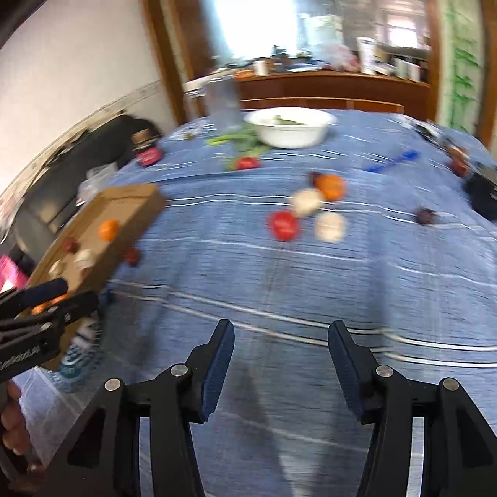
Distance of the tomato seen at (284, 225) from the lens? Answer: 22.7 centimeters
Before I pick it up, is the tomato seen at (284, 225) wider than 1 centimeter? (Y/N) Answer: Y
